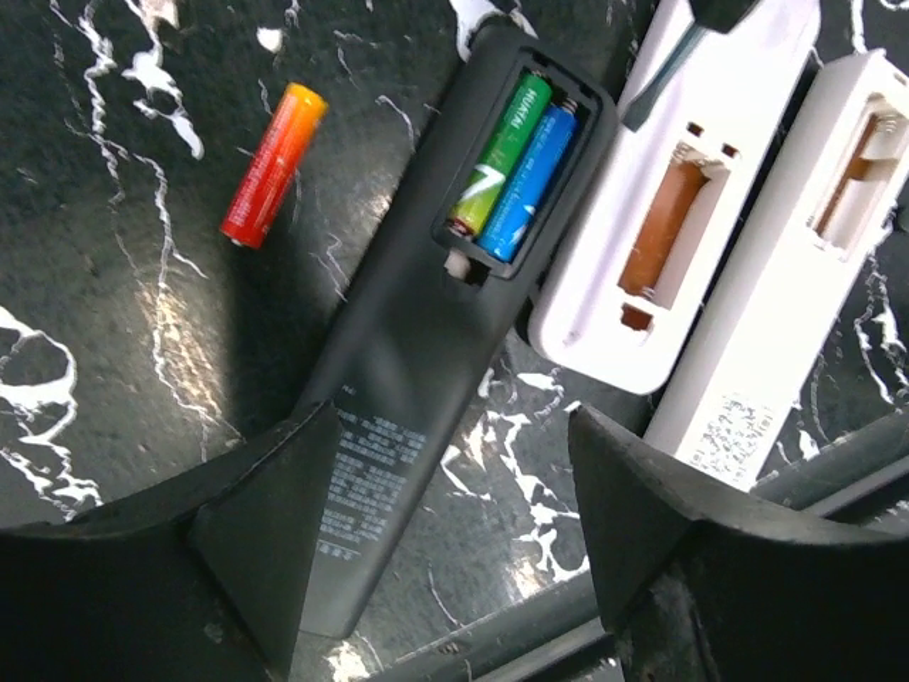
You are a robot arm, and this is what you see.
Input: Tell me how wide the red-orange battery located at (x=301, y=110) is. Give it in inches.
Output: 0.4 in
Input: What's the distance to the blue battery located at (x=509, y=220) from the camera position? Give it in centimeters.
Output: 15.0 cm
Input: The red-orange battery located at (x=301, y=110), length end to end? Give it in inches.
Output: 1.7 in
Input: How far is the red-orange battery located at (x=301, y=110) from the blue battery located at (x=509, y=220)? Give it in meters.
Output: 0.060 m
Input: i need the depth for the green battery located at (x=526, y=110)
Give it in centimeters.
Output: 14.5 cm
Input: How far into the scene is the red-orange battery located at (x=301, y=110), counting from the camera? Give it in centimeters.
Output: 14.0 cm
